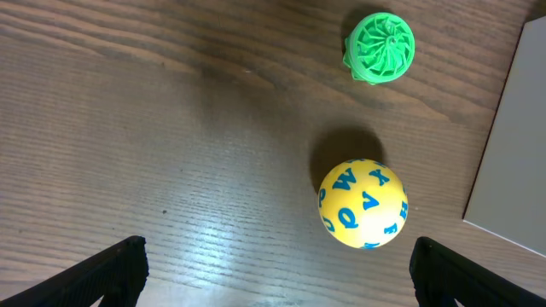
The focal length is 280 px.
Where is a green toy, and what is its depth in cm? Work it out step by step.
Pixel: (380, 43)
Endpoints: (346, 49), (414, 49)
Span in the image = 414 - 346 = 68 px
Actual span ≈ 5.1 cm
Depth = focal length × actual span / span in the image = 280 × 5.1 / 68 = 21.0 cm
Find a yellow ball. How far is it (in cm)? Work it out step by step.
Pixel: (363, 199)
Endpoints: (342, 163), (383, 244)
Span in the image = √((383 - 342)² + (244 - 163)²) = 91 px
Actual span ≈ 6.2 cm
Depth = focal length × actual span / span in the image = 280 × 6.2 / 91 = 19.1 cm
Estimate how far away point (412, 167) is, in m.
0.248
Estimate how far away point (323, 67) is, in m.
0.231
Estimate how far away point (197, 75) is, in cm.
22.1
